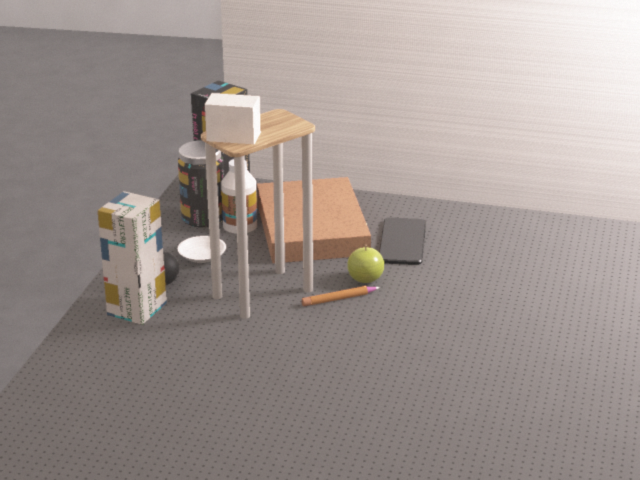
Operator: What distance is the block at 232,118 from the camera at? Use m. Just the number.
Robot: 2.00
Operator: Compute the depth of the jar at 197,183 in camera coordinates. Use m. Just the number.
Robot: 2.35
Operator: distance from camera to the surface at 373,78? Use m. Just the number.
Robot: 2.73
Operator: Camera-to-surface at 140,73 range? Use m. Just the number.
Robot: 4.82
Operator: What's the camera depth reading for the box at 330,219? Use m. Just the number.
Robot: 2.34
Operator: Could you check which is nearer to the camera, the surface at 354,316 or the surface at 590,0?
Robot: surface at 354,316
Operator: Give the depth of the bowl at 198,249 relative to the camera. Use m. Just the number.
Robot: 2.32
